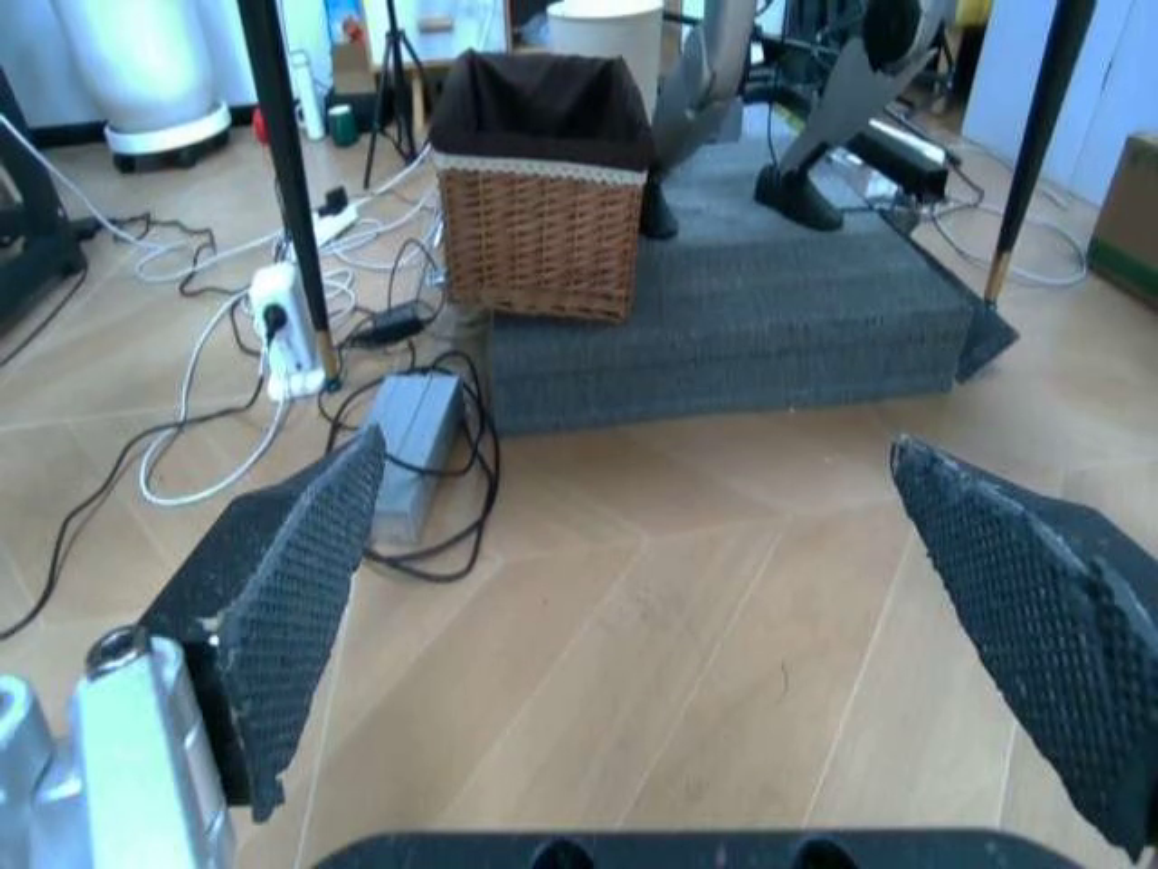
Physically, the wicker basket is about 28.8 cm in length.
